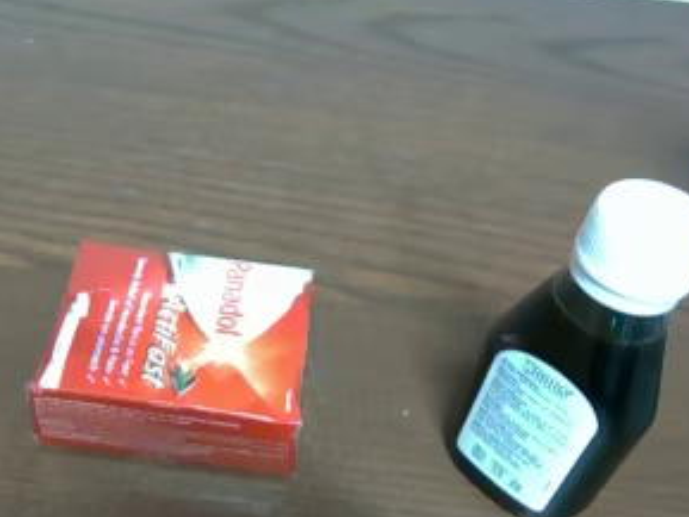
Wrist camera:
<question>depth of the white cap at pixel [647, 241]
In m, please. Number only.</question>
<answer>0.183</answer>
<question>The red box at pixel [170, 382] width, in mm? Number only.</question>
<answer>80</answer>
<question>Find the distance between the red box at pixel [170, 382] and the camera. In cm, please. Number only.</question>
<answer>24.2</answer>
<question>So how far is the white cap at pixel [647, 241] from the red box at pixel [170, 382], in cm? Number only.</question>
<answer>13.9</answer>
